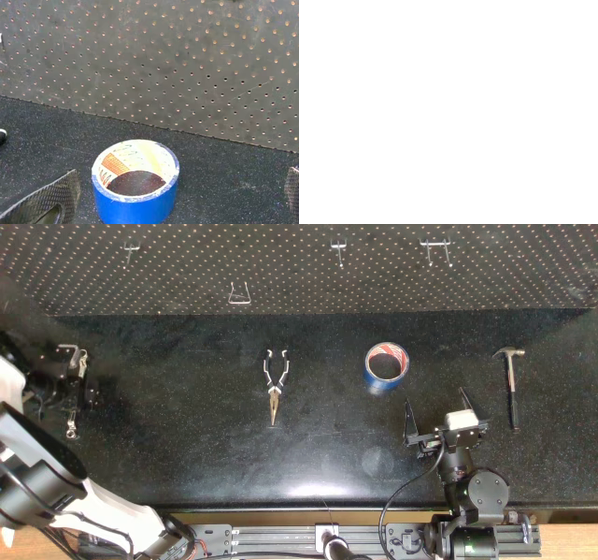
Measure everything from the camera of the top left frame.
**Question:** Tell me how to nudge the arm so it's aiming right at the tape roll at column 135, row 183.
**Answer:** It needs 0.061 metres left and 0.145 metres down.

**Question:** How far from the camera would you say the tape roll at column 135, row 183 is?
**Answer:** 0.276 metres, roughly.

